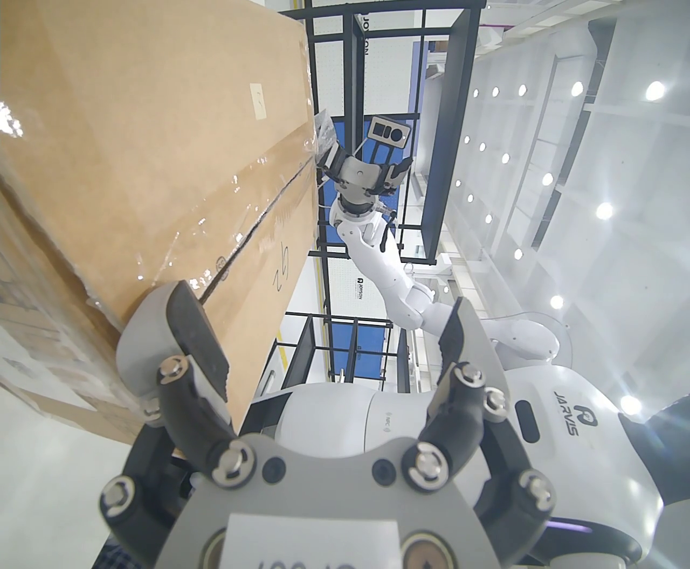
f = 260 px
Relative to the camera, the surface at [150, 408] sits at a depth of 3.0 inches.
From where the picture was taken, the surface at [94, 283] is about 2.9 inches away.
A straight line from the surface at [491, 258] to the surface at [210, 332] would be 228.8 inches long.
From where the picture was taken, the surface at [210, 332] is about 3.8 inches away.
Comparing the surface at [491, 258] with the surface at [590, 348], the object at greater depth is the surface at [491, 258].
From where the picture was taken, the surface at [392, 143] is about 15.9 inches away.
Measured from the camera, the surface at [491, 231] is 195.7 inches away.
